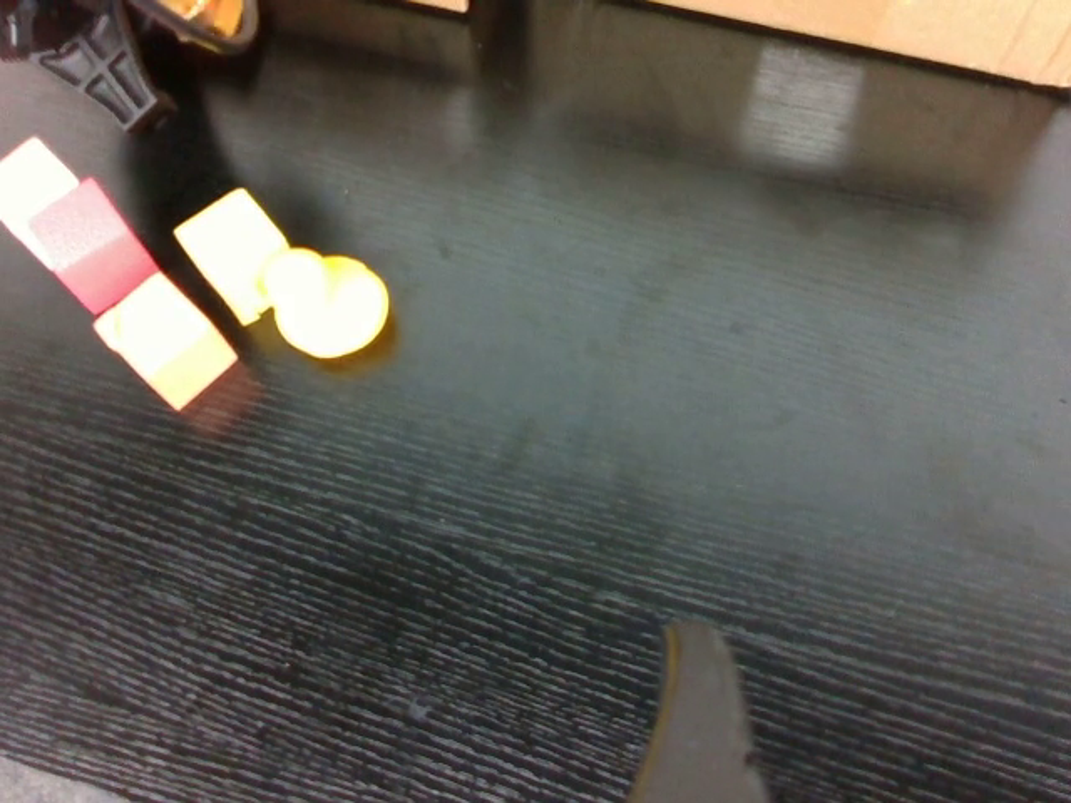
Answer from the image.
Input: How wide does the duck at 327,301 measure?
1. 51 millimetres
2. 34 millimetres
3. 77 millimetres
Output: 1
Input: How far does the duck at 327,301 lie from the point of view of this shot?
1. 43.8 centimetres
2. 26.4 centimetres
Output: 1
